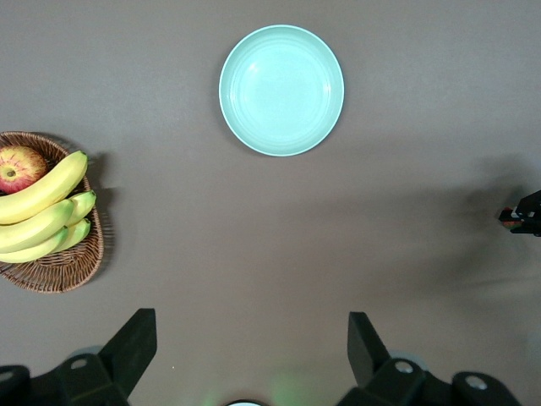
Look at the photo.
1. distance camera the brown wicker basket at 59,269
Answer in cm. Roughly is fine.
59 cm
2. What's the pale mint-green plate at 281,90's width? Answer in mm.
200 mm
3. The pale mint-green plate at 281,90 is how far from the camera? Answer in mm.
535 mm
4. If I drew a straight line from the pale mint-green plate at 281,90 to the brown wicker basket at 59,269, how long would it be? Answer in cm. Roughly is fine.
51 cm
